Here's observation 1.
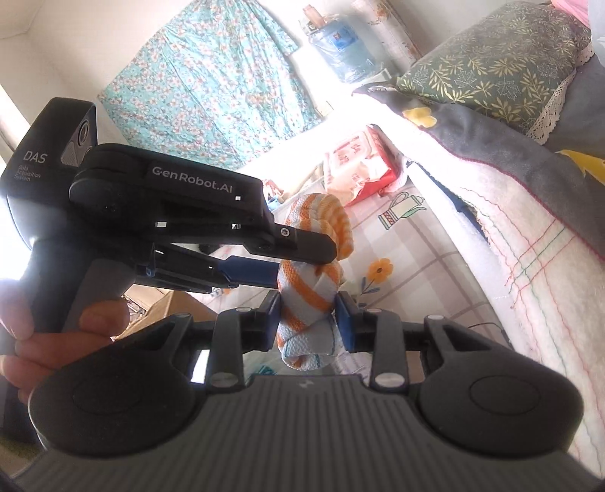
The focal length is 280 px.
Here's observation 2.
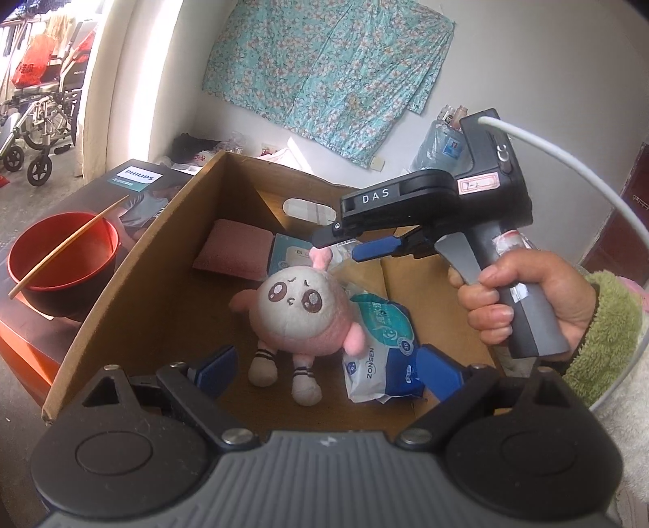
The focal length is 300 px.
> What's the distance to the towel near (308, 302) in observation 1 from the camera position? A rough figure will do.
13 cm
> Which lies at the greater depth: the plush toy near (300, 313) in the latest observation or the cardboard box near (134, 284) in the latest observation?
The plush toy
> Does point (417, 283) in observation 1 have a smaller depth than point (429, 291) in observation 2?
Yes
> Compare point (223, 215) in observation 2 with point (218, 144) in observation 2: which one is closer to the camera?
Point (223, 215) in observation 2
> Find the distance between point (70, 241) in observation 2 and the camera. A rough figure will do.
25 cm
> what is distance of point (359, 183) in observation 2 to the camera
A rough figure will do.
198 cm
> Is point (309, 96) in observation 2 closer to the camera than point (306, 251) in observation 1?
No
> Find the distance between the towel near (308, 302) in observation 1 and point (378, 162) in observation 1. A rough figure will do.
29 cm
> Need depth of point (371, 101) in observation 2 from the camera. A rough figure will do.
165 cm
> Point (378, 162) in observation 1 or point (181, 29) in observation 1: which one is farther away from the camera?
Point (181, 29) in observation 1
